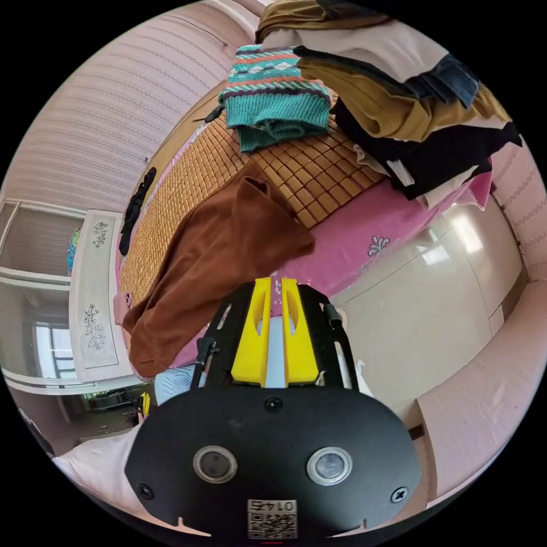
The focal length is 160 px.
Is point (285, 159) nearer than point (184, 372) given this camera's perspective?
Yes

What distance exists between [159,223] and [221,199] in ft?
1.456

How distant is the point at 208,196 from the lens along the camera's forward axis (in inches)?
14.28

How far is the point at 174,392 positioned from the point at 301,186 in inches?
28.86

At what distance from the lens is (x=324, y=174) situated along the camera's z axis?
227 mm

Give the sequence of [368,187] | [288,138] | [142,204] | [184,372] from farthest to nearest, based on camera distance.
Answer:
[142,204], [184,372], [288,138], [368,187]

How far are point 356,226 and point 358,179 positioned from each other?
0.077 metres

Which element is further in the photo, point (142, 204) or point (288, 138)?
point (142, 204)

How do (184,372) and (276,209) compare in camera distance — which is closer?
(276,209)

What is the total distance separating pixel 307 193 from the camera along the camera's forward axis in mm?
242

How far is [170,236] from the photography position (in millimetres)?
493

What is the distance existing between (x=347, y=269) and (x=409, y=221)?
129mm

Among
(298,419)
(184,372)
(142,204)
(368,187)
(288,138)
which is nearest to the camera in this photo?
(298,419)

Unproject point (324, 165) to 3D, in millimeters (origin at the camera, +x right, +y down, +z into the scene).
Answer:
(87, -194, 227)

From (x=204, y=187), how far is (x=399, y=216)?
1.615ft

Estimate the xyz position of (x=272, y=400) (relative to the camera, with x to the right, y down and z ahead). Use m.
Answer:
(-0.001, 0.042, 0.045)

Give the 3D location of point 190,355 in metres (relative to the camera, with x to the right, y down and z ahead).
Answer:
(-0.252, 0.231, 0.406)

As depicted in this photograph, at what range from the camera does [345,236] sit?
0.714ft

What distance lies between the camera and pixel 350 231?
0.214m

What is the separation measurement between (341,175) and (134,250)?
111.6 cm

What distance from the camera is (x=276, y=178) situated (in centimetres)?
27.7

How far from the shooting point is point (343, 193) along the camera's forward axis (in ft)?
0.693

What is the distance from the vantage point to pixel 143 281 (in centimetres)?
61.1
